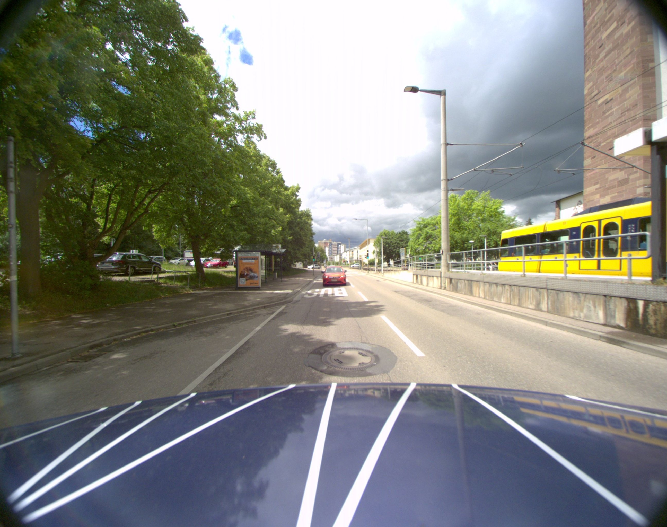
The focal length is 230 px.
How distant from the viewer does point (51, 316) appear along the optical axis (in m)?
6.93

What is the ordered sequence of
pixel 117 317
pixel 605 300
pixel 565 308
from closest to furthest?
pixel 605 300 → pixel 565 308 → pixel 117 317

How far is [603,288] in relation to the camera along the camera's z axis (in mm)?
4976

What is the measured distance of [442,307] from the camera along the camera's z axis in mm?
8210

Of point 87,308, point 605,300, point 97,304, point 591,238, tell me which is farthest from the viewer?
point 591,238

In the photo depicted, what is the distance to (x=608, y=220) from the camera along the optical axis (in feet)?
30.0

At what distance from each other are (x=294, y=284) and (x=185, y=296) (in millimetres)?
7748

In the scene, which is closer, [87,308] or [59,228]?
[87,308]

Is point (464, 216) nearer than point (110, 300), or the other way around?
point (110, 300)

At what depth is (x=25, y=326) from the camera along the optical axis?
6.09m

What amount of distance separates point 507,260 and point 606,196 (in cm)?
1302

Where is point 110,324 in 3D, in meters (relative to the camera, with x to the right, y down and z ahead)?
(-6.27, 1.62, 6.54)

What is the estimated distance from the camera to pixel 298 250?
30.0 metres

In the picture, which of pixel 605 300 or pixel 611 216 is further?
pixel 611 216

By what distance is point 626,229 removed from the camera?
8.58m

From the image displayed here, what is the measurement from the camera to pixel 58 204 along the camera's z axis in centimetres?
763

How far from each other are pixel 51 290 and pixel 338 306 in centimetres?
953

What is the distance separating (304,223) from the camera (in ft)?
91.9

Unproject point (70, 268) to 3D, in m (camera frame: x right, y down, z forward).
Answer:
(-9.92, 0.07, 8.81)

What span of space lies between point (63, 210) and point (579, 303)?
14.4 metres

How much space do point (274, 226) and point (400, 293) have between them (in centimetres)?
837

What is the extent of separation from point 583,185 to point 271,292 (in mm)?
28291

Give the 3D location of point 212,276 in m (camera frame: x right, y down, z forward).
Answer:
(-9.64, 0.80, 18.50)
